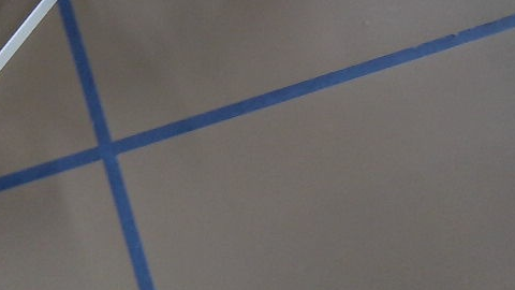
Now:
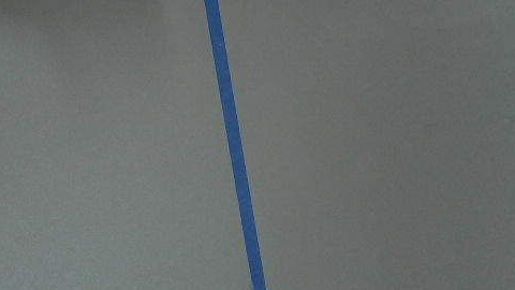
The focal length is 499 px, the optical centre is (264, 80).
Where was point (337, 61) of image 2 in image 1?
[265, 244]
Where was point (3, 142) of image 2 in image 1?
out of view
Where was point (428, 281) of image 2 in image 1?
out of view
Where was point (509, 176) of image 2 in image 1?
out of view
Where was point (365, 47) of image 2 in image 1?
[293, 223]
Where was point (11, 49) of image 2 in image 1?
out of view
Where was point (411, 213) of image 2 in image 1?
out of view
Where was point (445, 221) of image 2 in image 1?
out of view
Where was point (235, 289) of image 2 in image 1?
out of view
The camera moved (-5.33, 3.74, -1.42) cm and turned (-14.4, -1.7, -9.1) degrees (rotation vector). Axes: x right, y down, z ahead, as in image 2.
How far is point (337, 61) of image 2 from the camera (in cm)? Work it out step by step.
Match in image 1: (265, 244)
Lens distortion: small
Corrected for the turn = (265, 244) rotated by (14.4, 1.7, 9.1) degrees = (264, 113)
Parallax in x = 264 - 337 = -73 px
Pixels from centre = 264 - 264 = 0 px
Depth = (focal length · move right - pixels from centre · move ahead) / parallax = (499 · (-5.33) - 0 · (-1.42)) / (-73) = (-2659.67 - 0) / (-73) = -2659.67 / (-73) = 36.4 cm
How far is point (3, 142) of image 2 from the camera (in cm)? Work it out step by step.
Match in image 1: out of view, so can't triangulate
Depth by eye ≈ 36.9 cm
